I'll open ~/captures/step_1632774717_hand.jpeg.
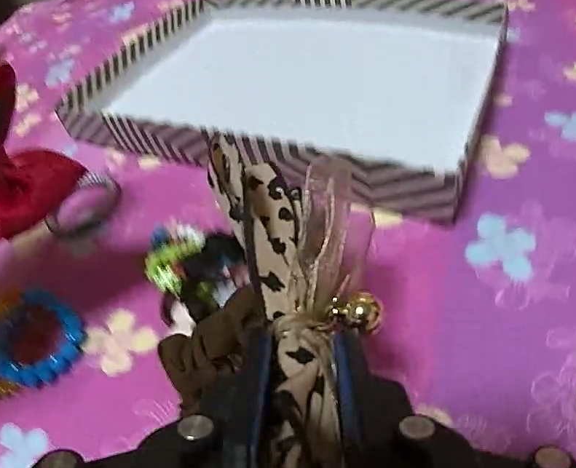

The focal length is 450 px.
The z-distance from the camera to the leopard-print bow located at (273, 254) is 14 cm.
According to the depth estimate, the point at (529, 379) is 16 cm from the camera.
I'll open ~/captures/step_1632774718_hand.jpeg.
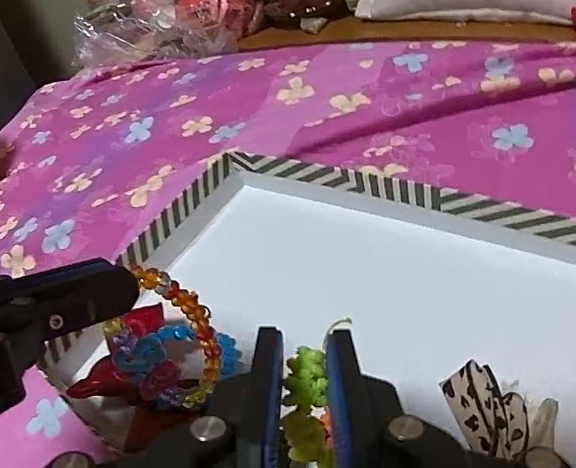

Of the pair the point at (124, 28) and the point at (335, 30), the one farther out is the point at (124, 28).
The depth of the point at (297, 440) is 12 cm.
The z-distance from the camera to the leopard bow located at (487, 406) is 17 cm.
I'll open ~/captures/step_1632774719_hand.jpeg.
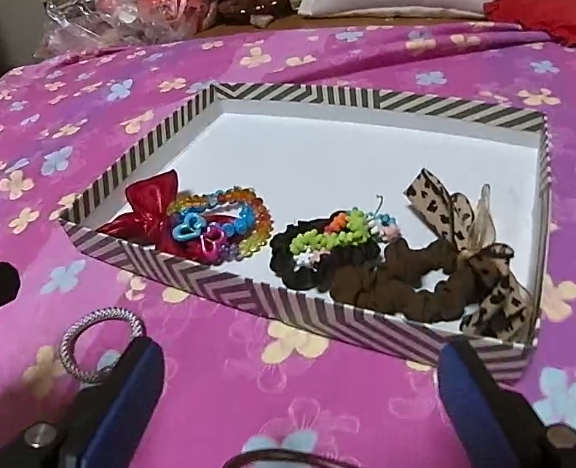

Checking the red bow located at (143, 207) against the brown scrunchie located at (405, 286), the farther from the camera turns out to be the red bow.
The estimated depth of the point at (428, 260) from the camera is 25 cm.
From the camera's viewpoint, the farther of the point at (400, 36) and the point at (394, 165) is the point at (400, 36).
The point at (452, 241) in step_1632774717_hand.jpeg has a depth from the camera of 21 cm.
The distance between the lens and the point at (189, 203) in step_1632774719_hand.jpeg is 32 cm.
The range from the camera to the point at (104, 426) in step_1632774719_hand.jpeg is 8 cm.
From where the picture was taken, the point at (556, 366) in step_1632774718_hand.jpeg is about 19 cm away.
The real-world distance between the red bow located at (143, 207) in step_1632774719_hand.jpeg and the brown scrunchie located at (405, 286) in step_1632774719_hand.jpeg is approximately 20 cm.
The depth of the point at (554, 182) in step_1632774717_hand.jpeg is 22 cm.
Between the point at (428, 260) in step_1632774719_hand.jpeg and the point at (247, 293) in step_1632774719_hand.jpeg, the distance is 10 cm.
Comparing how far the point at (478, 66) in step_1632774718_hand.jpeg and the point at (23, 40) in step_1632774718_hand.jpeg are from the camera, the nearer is the point at (478, 66) in step_1632774718_hand.jpeg.
